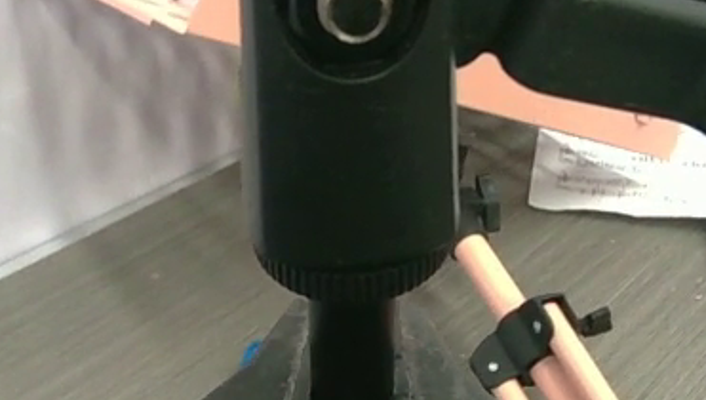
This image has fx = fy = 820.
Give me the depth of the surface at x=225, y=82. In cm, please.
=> 67.7 cm
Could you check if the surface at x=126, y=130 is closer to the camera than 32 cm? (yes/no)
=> no
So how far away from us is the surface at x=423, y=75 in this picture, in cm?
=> 7.6 cm
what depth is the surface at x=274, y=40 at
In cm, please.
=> 7.3 cm
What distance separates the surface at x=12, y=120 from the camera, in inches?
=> 22.2 in
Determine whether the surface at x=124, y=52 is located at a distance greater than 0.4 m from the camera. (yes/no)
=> yes
